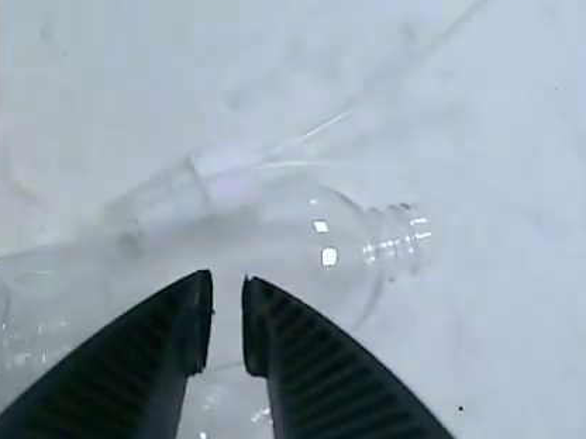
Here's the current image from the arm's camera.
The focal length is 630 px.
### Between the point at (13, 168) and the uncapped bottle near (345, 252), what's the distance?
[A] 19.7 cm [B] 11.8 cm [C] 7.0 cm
[B]

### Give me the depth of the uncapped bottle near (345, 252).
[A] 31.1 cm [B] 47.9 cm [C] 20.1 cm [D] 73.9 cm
[C]

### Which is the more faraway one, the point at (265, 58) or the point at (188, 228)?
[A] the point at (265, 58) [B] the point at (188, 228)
[A]

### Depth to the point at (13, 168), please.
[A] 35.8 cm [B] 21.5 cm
[B]

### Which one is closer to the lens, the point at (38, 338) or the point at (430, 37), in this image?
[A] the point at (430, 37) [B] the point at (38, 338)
[B]

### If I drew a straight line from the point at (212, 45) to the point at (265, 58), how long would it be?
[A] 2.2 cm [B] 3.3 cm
[A]

